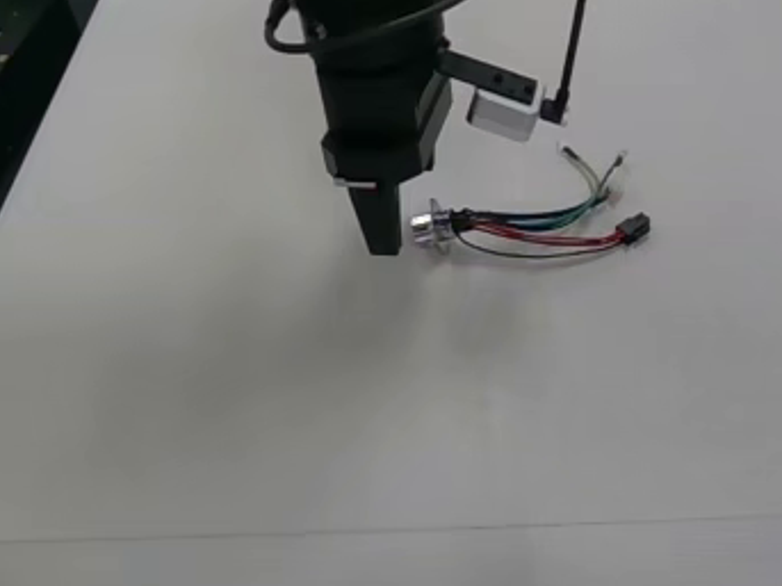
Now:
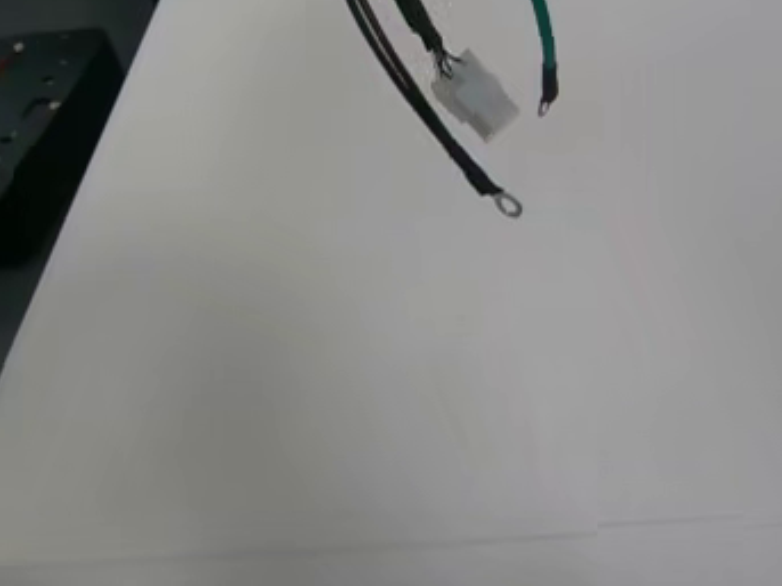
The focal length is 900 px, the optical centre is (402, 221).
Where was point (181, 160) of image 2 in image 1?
[135, 128]
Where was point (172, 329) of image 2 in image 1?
[121, 303]
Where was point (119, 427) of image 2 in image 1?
[63, 403]
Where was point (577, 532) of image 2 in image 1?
[527, 527]
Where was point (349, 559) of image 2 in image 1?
[297, 548]
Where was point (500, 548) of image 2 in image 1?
[449, 541]
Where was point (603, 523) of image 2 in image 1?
[552, 519]
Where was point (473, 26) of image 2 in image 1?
hidden
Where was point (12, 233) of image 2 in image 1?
out of view
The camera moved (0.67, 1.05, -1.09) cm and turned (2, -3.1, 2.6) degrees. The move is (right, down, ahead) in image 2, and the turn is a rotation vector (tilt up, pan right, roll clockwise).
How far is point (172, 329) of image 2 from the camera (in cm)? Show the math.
Same point in image 1: (121, 303)
Lens distortion: small
With the camera's turn undone = (121, 303) rotated by (-2, 3.1, -2.6) degrees = (177, 345)
Parallax in y = 345 − 329 = 16 px
Pixels from centre = 345 − 221 = 124 px
Depth = (focal length × move down − pixels from centre × move ahead) ÷ parallax = (900 × 1.05 − 124 × (-1.09)) ÷ 16 = (945 − (-135.16)) ÷ 16 = 1080.16 ÷ 16 = 67.5 cm
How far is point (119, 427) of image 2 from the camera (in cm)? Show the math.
Same point in image 1: (63, 403)
Lens distortion: small
With the camera's turn undone = (63, 403) rotated by (-2, 3.1, -2.6) degrees = (124, 446)
Parallax in y = 446 − 427 = 19 px
Pixels from centre = 446 − 221 = 225 px
Depth = (focal length × move down − pixels from centre × move ahead) ÷ parallax = (900 × 1.05 − 225 × (-1.09)) ÷ 19 = (945 − (-245.25)) ÷ 19 = 1190.25 ÷ 19 = 62.6 cm
